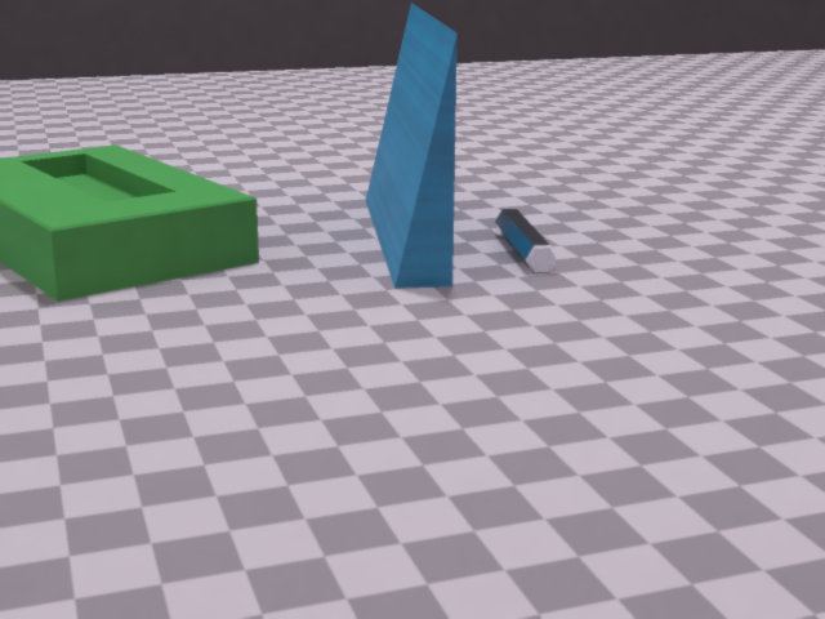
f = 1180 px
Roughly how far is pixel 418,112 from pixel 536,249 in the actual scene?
approx. 0.039 meters

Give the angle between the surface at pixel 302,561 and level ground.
approx. 0 degrees

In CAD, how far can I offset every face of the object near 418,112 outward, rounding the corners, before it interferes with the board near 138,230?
approx. 0.028 meters

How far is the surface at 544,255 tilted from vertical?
approx. 0 degrees

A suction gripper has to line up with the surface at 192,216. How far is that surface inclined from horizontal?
approx. 89 degrees

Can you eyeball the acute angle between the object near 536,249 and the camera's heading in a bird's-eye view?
approx. 8 degrees

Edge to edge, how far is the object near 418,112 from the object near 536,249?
approx. 0.016 meters

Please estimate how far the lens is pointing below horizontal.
approx. 19 degrees

